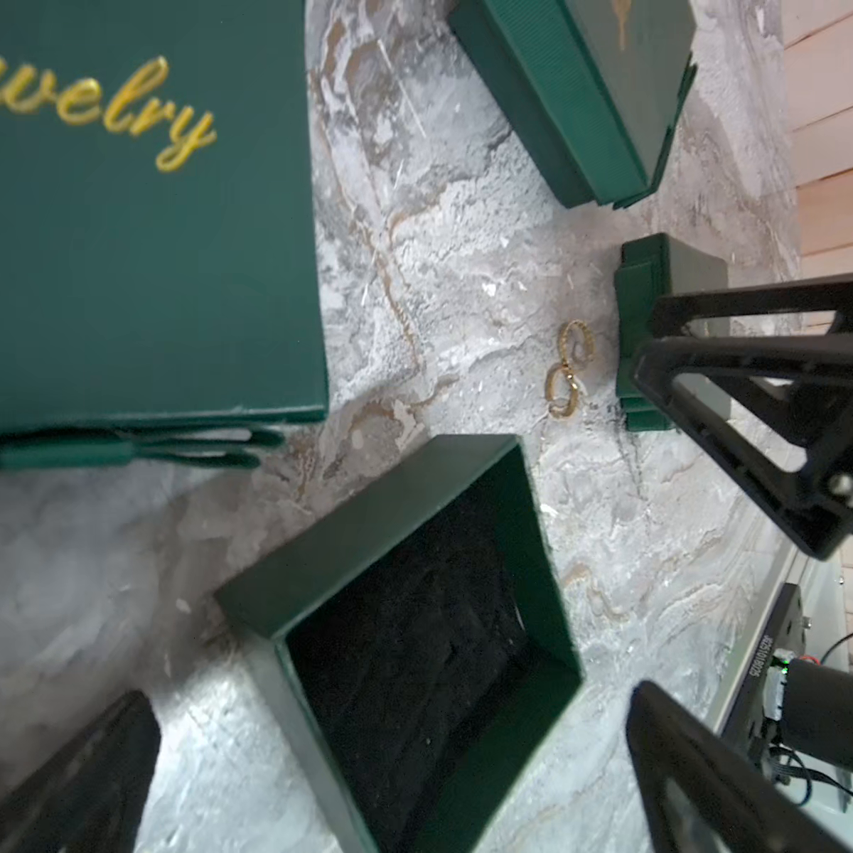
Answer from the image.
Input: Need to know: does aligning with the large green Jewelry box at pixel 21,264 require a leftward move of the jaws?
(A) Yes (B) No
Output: (A) Yes
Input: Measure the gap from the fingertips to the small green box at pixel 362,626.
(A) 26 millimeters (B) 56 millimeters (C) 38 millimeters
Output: (A) 26 millimeters
